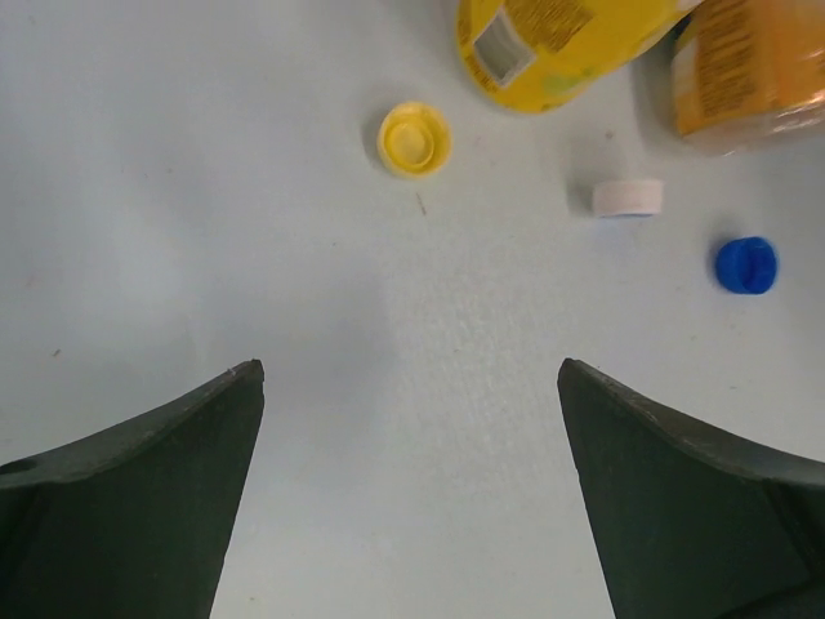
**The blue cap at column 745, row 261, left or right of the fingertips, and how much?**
175mm to the right

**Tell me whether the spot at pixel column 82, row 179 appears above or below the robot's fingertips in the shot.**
Above

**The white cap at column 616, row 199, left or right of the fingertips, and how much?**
91mm to the right

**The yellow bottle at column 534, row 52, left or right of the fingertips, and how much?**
45mm to the right

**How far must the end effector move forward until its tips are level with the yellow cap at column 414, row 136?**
115mm

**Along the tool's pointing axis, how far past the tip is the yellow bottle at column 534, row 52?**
109mm

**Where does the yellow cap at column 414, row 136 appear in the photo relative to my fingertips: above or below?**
Above

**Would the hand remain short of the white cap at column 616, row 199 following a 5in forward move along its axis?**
No

